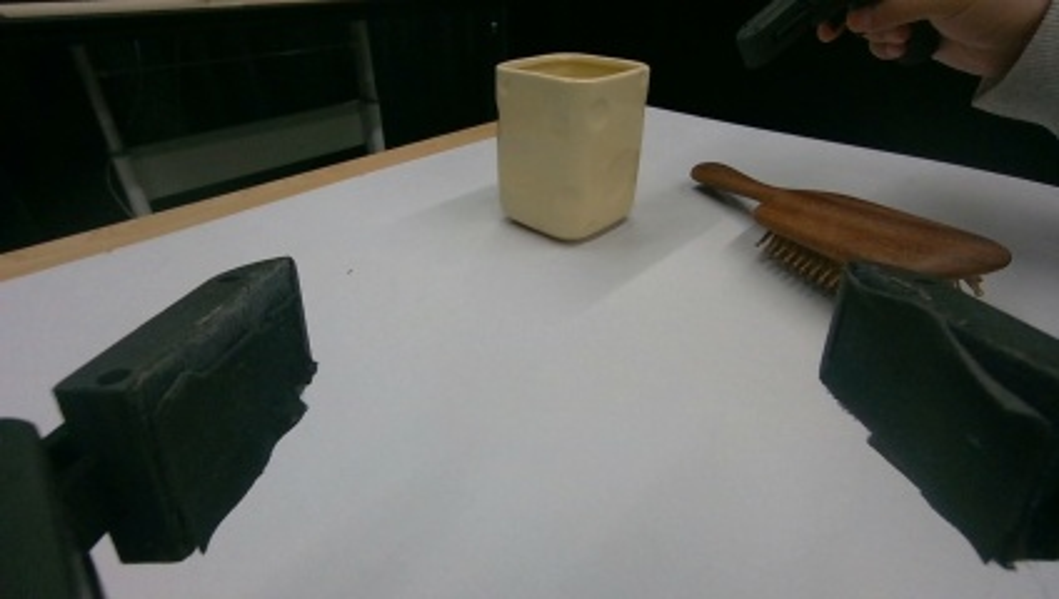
Report the depth value at the brown wooden hairbrush. Give it in millimetres. Return JSON. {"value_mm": 311}
how wide the cream square cup is (millimetres)? Return JSON. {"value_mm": 98}
